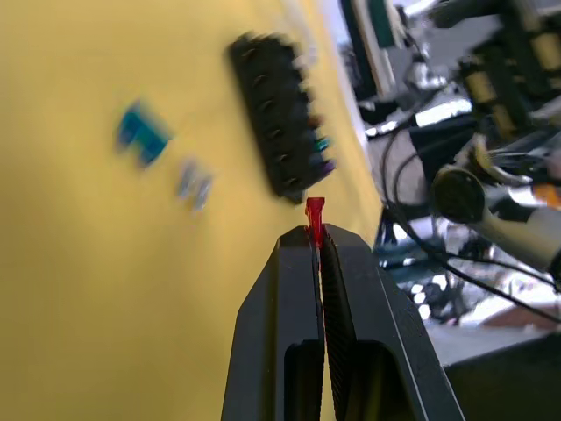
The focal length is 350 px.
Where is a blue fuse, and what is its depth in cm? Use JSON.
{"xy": [138, 127], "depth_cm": 12.4}
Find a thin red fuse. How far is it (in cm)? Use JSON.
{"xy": [314, 203], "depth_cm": 8.8}
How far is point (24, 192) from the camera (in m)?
0.089
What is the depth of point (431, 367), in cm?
5.6
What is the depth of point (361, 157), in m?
0.463
